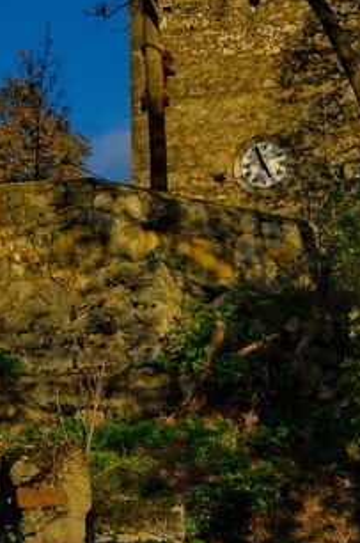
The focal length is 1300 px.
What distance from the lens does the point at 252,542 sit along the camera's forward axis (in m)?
9.84

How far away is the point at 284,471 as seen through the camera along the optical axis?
36.2 ft

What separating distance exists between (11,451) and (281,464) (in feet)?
10.1

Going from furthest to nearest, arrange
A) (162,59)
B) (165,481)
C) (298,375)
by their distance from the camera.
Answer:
(162,59)
(298,375)
(165,481)

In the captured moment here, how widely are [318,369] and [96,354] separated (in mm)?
2237

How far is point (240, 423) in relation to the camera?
39.2ft

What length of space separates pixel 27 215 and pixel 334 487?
460 centimetres

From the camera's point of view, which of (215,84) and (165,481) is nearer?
(165,481)

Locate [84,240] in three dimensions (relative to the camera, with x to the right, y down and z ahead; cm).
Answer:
(-99, -32, 1353)

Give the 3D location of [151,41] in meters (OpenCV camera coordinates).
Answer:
(-0.39, -3.20, 18.31)

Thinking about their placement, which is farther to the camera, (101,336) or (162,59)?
(162,59)

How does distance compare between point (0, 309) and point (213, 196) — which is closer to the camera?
point (0, 309)

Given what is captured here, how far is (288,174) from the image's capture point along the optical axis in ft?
66.9

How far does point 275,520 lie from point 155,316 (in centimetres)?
336

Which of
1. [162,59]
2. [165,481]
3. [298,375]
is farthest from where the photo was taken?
[162,59]

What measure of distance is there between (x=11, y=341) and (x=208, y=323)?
204 centimetres

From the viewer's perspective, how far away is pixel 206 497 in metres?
10.2

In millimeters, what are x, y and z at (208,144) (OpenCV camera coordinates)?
(456, -2030, 20912)

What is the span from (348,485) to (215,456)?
1198 millimetres

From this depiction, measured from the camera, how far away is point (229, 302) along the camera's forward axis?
1313 cm

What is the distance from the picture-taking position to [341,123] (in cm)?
2035

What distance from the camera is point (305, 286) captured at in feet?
45.7

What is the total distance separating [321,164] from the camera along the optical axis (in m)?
20.3
